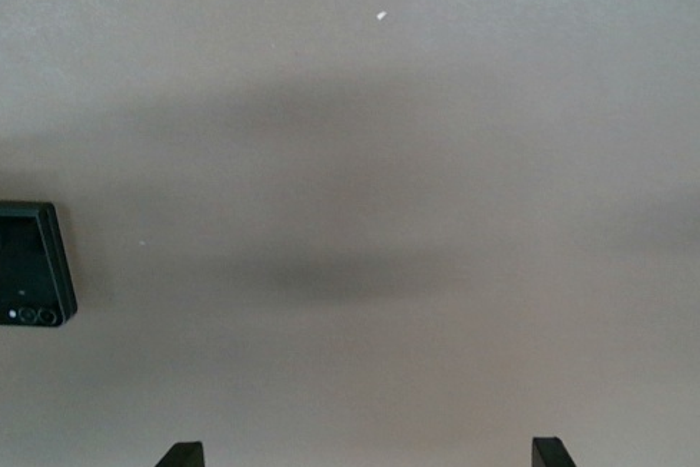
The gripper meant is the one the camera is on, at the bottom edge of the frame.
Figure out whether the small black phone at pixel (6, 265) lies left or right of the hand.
left

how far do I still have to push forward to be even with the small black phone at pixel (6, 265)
roughly 7.6 in

